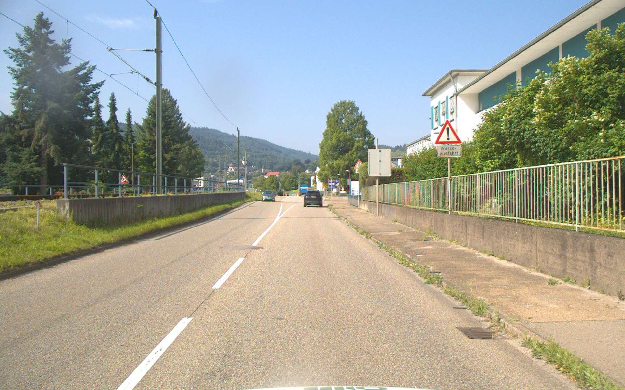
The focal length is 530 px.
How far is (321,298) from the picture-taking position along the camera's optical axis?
25.5 feet

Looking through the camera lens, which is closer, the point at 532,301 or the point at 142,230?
the point at 532,301

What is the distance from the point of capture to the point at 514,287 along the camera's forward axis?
7.97m

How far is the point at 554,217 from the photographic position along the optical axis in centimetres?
940

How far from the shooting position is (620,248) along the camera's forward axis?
716 cm

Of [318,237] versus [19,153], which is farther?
[19,153]

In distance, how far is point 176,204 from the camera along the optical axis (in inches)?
1125

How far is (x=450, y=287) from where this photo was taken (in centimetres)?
834

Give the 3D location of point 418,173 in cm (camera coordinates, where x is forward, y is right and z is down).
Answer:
(2398, 460, -80)

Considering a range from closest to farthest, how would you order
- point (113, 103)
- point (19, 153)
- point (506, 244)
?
point (506, 244)
point (19, 153)
point (113, 103)

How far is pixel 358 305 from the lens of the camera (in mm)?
7262

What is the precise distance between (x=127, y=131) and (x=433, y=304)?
7775 cm

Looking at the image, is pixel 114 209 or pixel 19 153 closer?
pixel 114 209

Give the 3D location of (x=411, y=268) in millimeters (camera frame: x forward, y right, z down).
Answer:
(10950, 1959, 1523)

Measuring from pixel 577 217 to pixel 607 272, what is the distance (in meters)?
1.35

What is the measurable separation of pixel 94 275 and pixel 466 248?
895 cm

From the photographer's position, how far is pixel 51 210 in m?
15.0

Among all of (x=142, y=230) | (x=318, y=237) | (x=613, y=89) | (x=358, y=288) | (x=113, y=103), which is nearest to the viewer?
(x=358, y=288)

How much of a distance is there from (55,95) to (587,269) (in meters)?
57.8

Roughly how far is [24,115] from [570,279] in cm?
5426

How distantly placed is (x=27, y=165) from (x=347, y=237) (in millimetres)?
43748

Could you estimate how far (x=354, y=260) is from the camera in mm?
12291

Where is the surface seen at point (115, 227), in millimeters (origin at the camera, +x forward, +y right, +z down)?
(18330, -7055, 1183)
